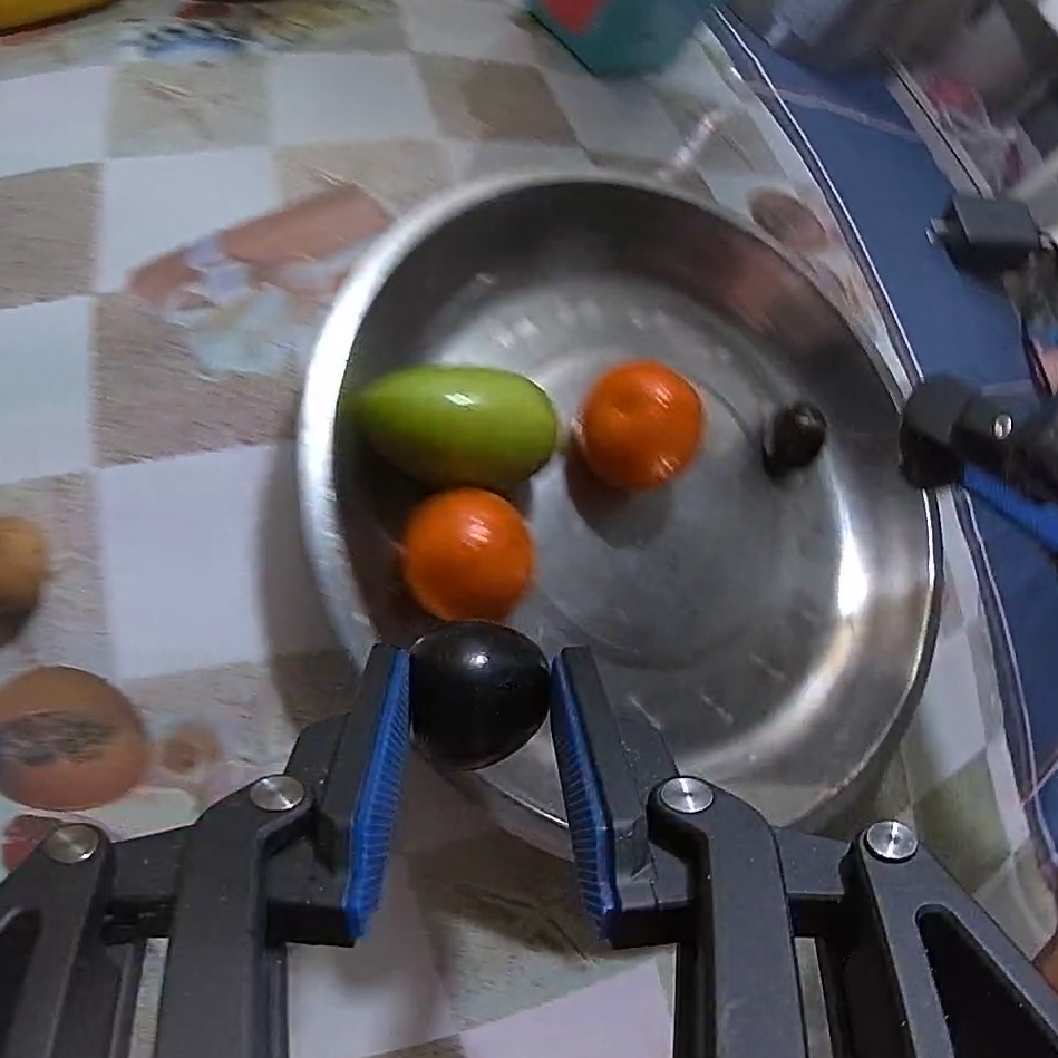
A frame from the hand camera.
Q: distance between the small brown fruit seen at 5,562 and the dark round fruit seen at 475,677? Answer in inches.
about 5.0 inches

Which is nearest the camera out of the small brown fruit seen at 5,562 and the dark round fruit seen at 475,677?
the dark round fruit

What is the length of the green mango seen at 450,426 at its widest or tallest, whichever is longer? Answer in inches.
about 2.2 inches

